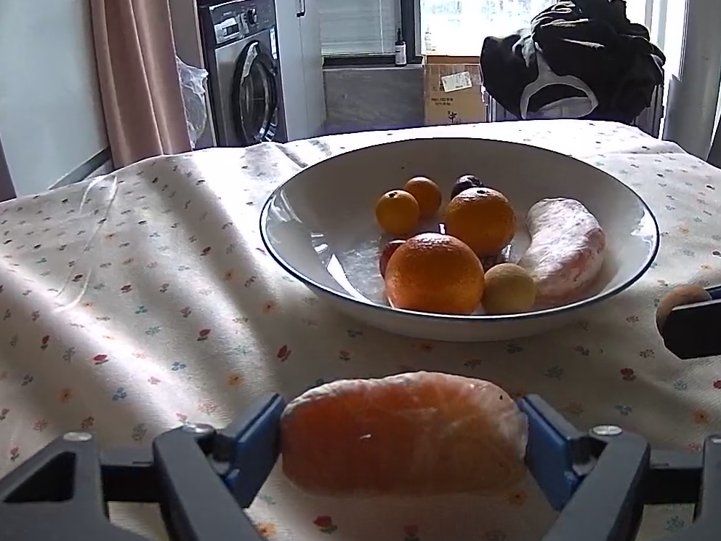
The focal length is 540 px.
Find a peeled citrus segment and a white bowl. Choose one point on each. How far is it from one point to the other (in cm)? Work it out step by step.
Peeled citrus segment: at (419, 432), depth ≈ 12.9 cm
White bowl: at (319, 228), depth ≈ 29.5 cm
Gap across the image ≈ 8.1 cm
Depth gap = 29.5 - 12.9 = 16.6 cm
Total distance = √(gap across the image² + depth gap²) = √(8.1² + 16.6²) = 18.5 cm
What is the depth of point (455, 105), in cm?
241.6
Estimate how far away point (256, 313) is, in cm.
25.9
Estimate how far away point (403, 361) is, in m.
0.232
